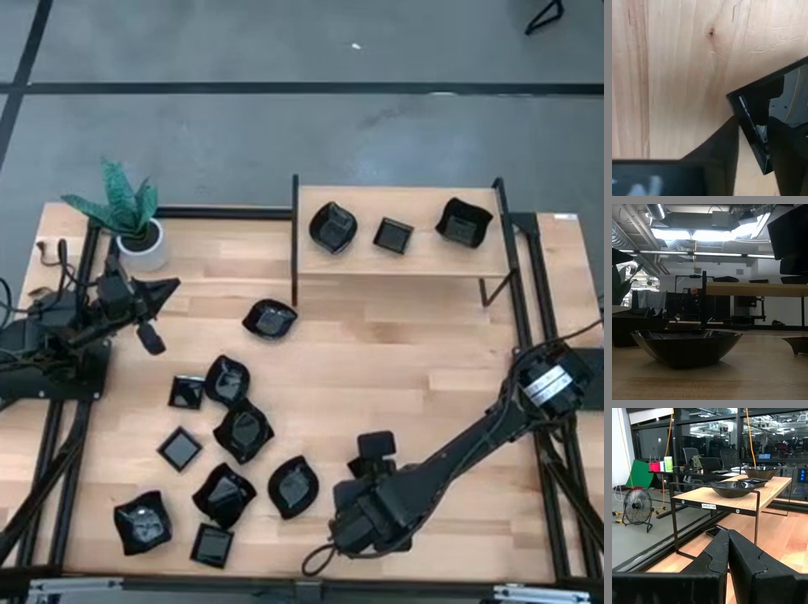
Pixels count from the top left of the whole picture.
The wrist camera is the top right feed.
- the square plate at (802, 103) z distance from camera: 3.7 in
- distance camera to the surface at (765, 59): 3.8 in
- distance from camera to the surface at (772, 78): 3.4 in
- nearer item, the surface at (656, 179) vs the surface at (713, 72): The surface at (656, 179)
- camera depth of the surface at (797, 130): 4.0 in
- the surface at (770, 49) range from camera: 3.7 in
